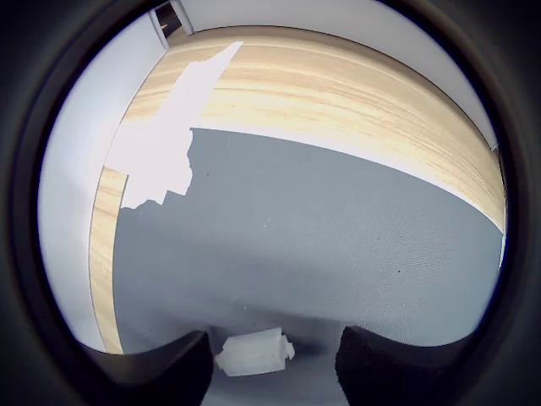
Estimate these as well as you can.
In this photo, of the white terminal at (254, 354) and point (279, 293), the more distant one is point (279, 293).
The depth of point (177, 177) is 0.103 m.
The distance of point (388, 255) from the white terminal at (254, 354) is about 0.069 m.
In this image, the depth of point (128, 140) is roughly 0.109 m.
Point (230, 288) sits 0.094 m from the camera.
